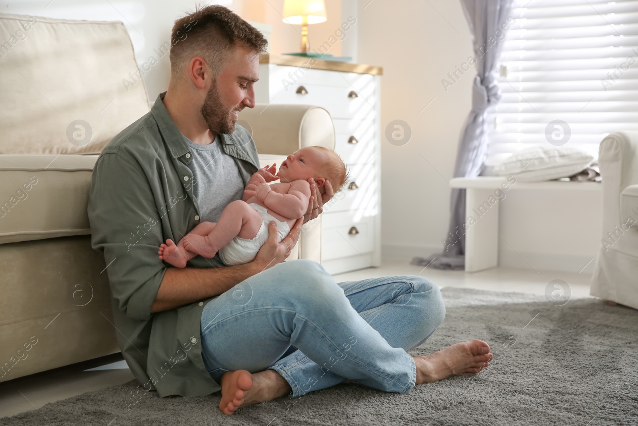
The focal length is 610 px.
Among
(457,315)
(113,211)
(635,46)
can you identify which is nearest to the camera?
(113,211)

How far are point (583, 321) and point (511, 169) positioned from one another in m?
1.16

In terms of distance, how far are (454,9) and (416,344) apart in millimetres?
2540

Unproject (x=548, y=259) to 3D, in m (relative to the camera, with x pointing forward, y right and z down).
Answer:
(3.25, 1.22, 0.25)

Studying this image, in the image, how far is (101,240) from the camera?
1.22m

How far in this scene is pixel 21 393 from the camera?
4.64ft

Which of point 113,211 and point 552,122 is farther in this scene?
point 552,122

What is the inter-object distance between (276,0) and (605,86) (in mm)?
1812

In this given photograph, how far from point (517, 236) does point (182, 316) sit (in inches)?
99.2

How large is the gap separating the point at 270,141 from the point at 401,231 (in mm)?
1766

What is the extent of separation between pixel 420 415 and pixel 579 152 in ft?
6.79

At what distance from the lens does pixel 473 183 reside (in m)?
3.08

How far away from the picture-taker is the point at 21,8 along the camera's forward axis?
7.08 ft

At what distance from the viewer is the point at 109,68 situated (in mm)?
2137

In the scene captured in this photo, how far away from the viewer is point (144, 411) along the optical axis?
122cm

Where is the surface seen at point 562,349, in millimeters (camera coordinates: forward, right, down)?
(1689, 676, 378)

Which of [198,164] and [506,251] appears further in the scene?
[506,251]

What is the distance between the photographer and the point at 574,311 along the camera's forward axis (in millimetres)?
2156

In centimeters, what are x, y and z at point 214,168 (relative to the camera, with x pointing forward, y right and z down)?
(139, -24, -10)

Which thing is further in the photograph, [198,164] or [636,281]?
[636,281]

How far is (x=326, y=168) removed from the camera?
58.3 inches

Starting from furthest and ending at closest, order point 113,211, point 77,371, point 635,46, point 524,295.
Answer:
point 635,46 > point 524,295 > point 77,371 > point 113,211

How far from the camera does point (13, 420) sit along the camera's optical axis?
1.19 m
